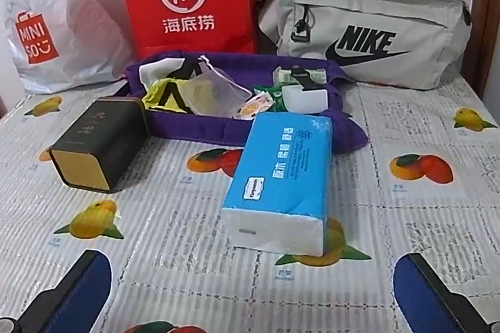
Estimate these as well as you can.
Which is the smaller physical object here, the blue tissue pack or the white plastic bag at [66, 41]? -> blue tissue pack
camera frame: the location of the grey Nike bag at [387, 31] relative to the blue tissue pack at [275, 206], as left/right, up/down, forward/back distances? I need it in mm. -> 199 to the right / 245 up / 224 forward
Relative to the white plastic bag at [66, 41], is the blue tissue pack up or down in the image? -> down
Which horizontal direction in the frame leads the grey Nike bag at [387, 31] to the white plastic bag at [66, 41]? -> left
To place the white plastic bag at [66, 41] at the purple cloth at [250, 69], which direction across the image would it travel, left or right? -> right
